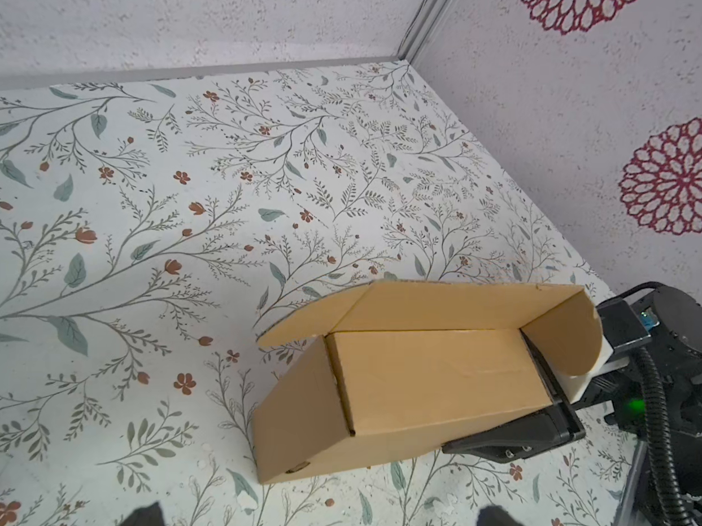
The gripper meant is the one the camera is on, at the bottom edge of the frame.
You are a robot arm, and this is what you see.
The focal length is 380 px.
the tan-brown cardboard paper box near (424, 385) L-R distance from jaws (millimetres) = right 52
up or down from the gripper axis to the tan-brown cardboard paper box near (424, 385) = down
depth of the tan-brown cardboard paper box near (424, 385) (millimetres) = 197
